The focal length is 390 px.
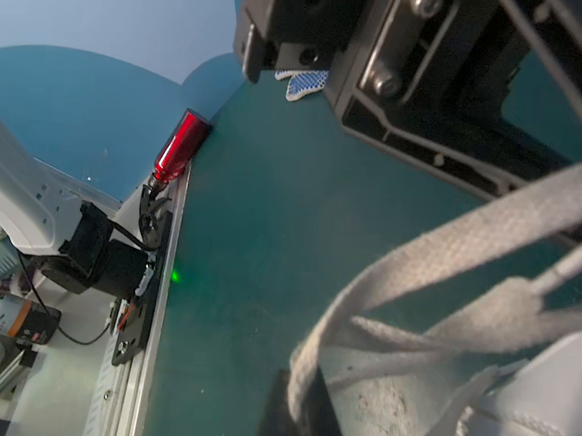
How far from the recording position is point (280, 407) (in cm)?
8.3

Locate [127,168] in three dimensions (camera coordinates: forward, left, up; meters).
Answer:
(0.811, 0.343, 0.104)

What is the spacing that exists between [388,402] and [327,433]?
0.155 meters

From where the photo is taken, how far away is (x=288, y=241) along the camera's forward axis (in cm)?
34.5

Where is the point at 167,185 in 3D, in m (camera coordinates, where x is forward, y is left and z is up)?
(0.662, 0.211, 0.056)

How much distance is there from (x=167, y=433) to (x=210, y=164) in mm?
329

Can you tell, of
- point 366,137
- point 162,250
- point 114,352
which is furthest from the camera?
point 162,250

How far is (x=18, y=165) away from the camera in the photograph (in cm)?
37.4

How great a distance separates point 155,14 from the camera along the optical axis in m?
0.594

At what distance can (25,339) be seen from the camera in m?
0.790

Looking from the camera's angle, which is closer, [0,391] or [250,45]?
[250,45]

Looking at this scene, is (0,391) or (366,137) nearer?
(366,137)

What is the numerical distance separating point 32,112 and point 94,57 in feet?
0.574

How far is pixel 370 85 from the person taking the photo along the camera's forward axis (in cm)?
9.9

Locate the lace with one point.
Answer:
(511, 202)

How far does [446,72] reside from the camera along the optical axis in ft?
0.300

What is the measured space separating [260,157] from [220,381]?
227 millimetres

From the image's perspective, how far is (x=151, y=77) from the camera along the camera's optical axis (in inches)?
26.38
